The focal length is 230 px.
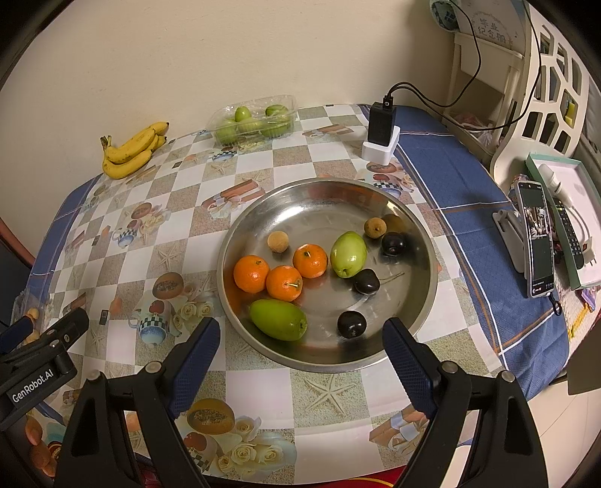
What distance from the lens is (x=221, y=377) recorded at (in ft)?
0.66

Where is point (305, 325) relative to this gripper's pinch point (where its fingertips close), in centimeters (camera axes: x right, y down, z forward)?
(0.4, 2.5, 7.7)

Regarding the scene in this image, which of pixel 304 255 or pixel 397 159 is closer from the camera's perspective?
pixel 304 255

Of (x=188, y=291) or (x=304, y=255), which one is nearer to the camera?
(x=304, y=255)

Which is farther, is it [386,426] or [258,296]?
[258,296]

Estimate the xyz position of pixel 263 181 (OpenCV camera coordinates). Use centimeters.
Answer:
(-5.8, -12.2, 35.0)

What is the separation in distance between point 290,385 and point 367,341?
0.09 meters

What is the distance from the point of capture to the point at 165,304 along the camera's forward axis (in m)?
0.25

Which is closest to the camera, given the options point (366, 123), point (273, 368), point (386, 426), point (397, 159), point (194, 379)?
point (194, 379)

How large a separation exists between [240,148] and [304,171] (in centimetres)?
16.5

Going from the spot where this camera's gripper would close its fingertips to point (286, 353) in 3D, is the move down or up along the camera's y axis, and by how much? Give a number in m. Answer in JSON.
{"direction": "down", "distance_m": 0.048}

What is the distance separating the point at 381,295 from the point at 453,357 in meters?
0.11

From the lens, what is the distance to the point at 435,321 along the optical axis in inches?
8.24

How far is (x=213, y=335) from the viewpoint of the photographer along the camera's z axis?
0.10 m

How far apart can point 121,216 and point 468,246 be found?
0.61 m

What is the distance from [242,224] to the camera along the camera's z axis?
27.0 cm

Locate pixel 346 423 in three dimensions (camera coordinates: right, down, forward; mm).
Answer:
(41, 145, 162)

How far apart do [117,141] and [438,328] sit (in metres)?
0.84

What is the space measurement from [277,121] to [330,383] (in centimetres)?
42.7

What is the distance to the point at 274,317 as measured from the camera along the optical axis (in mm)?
203

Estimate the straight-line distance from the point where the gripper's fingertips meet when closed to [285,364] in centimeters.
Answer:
7.3

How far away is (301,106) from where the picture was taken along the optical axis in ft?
1.62

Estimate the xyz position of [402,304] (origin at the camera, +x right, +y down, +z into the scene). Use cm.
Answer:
(10.9, 4.9, 22.3)

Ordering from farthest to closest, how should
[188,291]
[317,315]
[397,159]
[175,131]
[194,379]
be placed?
[175,131], [397,159], [188,291], [317,315], [194,379]

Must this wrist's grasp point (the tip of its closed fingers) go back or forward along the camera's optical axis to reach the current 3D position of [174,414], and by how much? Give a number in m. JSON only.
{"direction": "back", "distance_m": 0.072}

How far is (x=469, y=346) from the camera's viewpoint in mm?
186

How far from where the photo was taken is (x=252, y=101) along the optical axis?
17.35 inches
